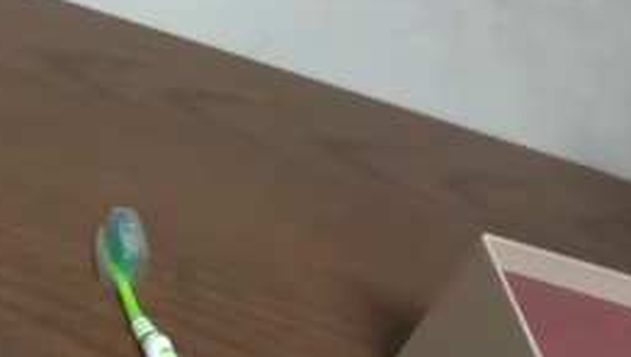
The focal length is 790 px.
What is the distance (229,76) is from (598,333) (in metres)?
0.310

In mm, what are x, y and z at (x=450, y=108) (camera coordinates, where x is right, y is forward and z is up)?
(105, 681, 58)

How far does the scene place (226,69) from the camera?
59.8 centimetres

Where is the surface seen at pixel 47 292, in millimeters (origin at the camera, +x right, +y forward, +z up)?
(-117, 332, -51)

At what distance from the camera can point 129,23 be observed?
59.5 cm

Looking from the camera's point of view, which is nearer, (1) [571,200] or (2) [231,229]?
(2) [231,229]

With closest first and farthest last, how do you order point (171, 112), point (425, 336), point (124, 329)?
point (124, 329) < point (425, 336) < point (171, 112)

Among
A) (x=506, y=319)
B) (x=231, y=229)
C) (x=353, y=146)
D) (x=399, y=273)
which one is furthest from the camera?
(x=353, y=146)

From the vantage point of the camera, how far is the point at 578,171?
0.708 meters

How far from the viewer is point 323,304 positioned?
1.346 feet

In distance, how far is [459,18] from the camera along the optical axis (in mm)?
637

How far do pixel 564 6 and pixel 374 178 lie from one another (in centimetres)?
21.7

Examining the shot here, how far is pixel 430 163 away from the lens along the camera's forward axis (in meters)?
0.600

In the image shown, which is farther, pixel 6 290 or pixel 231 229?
pixel 231 229

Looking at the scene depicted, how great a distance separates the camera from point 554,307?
37.7cm

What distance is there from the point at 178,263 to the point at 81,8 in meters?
0.282

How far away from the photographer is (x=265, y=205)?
1.528 ft

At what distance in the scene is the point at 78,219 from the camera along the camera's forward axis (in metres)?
0.380

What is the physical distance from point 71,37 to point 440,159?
0.285 metres

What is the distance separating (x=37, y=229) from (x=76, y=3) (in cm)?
28.1

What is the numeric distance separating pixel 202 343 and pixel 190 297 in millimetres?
29

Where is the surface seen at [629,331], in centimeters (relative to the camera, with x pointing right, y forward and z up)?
(13.5, 38.6, -6.7)

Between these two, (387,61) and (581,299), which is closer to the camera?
(581,299)
